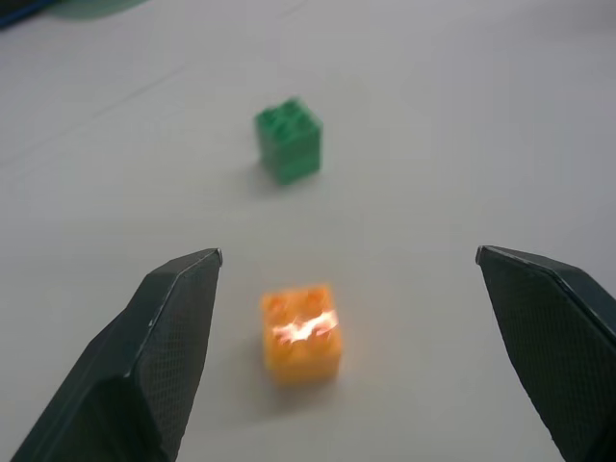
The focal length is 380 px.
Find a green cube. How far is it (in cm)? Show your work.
Position in the image: (290, 130)
Edge pixels: (277, 107), (304, 175)
Size in the image = sqrt((304 - 277)**2 + (175 - 107)**2) = 73 px
True size ~ 4.6 cm
Distance from the camera = focal length * true size / size in the image = 380 * 4.6 / 73 = 23.9 cm
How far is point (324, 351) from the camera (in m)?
0.156
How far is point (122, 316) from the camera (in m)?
0.064
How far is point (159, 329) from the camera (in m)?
0.064
